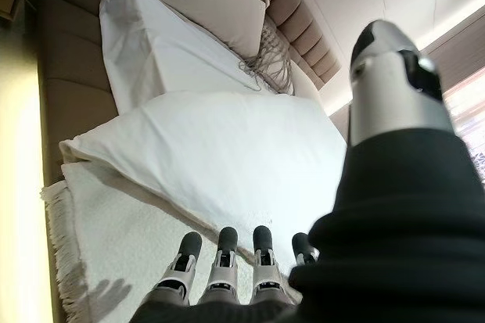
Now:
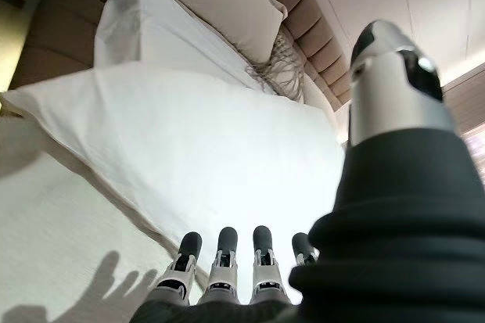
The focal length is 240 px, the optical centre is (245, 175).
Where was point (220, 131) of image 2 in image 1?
[255, 148]
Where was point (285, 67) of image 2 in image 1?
[275, 58]
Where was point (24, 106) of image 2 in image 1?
[96, 154]
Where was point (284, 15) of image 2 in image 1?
[266, 4]
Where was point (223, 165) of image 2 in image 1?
[266, 179]
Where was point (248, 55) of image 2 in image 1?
[239, 51]
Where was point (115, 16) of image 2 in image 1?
[116, 33]
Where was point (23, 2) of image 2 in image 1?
[10, 23]
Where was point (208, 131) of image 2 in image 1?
[247, 151]
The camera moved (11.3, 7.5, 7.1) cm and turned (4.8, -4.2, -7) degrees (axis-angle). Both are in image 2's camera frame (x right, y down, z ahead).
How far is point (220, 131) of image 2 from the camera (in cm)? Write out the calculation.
Same point in image 1: (255, 148)
Lens distortion: small
Without the rotation = (255, 148) rotated by (-4.8, 4.2, 7) degrees = (275, 171)
Shift in x = 275 - 220 = 55 px
Pixels from centre = 275 - 245 = 30 px
Depth = (focal length * move right - pixels from centre * move ahead) / shift = (240 * 11.3 - 30 * 7.1) / 55 = (2712 - 213) / 55 = 2499 / 55 = 45.4 cm
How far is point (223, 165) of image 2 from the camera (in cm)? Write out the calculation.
Same point in image 1: (266, 179)
Lens distortion: small
Without the rotation = (266, 179) rotated by (-4.8, 4.2, 7) degrees = (282, 203)
Shift in x = 282 - 223 = 59 px
Pixels from centre = 282 - 245 = 37 px
Depth = (focal length * move right - pixels from centre * move ahead) / shift = (240 * 11.3 - 37 * 7.1) / 59 = (2712 - 262.7) / 59 = 2449.3 / 59 = 41.5 cm
